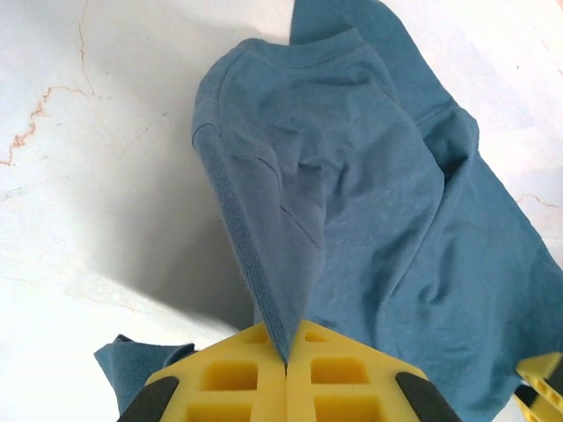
Prompt: What's the distance to pixel (302,43) from the camera position? [mm]
Response: approx. 295 millimeters

Prompt: Along the viewing direction, how far away is pixel (29,136)? [mm]
Response: approx. 224 millimeters

Prompt: Can you tell how far pixel (304,18) is from the camera? [mm]
Response: approx. 297 millimeters

Prompt: Report the depth value at pixel (252,103). [mm]
Response: approx. 260 millimeters

